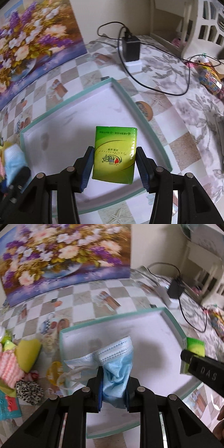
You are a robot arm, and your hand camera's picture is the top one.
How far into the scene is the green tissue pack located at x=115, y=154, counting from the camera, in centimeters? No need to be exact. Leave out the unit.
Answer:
11
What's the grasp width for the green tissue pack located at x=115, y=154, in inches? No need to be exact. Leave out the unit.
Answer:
2
